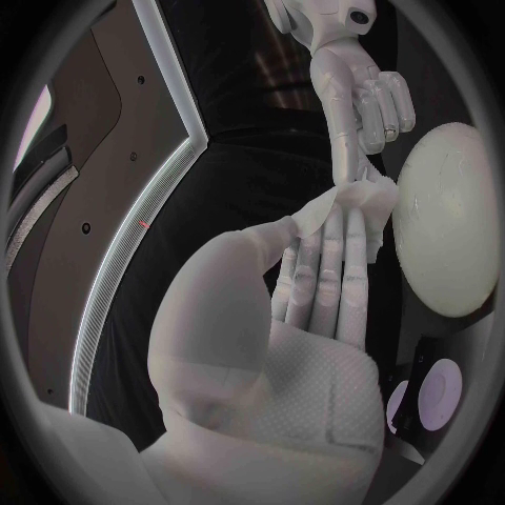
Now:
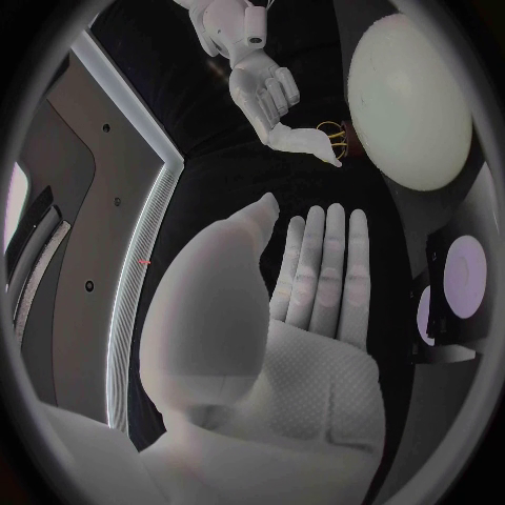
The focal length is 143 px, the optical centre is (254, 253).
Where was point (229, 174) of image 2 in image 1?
[249, 174]
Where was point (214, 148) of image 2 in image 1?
[240, 142]
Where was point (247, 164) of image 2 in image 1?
[269, 172]
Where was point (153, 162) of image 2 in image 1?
[178, 131]
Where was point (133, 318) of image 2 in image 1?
[120, 274]
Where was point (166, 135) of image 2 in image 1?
[198, 110]
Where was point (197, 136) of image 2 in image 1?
[227, 123]
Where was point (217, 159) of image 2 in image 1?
[240, 154]
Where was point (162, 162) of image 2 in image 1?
[187, 135]
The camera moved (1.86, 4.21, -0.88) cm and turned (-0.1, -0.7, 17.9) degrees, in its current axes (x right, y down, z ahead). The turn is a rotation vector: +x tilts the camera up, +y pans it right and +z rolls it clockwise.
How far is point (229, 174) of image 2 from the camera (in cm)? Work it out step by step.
Match in image 1: (249, 174)
Lens distortion: too large to triangulate
Depth by eye ≈ 101.4 cm
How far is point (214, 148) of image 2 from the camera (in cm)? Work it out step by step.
Match in image 1: (240, 142)
Lens distortion: too large to triangulate
Depth by eye ≈ 123.4 cm
